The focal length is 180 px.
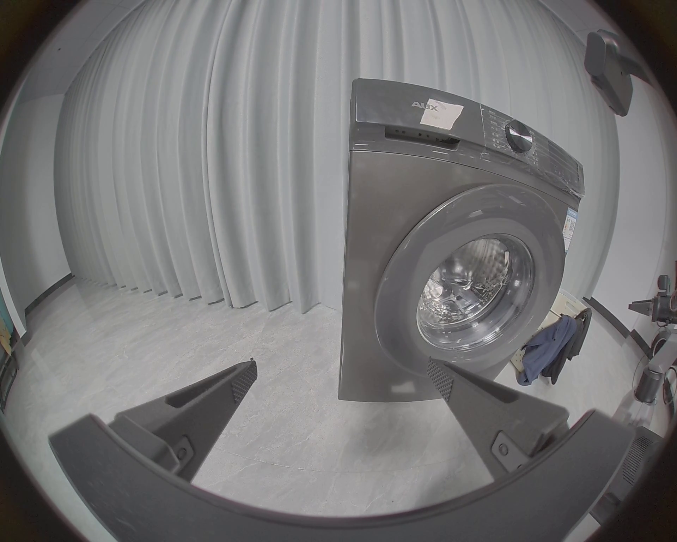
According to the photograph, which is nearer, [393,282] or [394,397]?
[393,282]

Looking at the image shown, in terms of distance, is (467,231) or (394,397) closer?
(467,231)

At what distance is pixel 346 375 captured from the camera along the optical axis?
477 millimetres

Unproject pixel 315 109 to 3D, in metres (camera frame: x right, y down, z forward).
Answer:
(-0.095, -0.688, 0.622)

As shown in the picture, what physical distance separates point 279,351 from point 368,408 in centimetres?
44.0

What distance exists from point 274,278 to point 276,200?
1.309 feet

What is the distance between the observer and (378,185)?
268mm

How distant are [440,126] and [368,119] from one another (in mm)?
110

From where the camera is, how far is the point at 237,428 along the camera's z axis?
43.4cm

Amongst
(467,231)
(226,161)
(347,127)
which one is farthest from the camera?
(226,161)

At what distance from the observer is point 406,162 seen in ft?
0.808

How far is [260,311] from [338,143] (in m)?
0.940

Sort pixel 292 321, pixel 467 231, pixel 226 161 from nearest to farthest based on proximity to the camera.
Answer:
1. pixel 467 231
2. pixel 226 161
3. pixel 292 321

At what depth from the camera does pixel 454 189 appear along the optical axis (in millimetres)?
256

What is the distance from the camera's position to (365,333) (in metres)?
0.398

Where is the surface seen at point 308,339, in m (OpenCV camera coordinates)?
(-0.141, 0.327, 0.835)

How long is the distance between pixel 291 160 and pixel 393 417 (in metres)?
1.034

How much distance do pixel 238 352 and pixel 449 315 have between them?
0.841m

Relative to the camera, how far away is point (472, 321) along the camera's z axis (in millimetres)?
445

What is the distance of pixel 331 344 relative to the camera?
2.663 feet

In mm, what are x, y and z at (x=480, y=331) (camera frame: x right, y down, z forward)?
(378, 161, 398)

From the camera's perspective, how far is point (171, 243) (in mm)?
833

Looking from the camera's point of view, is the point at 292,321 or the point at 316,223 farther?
the point at 292,321
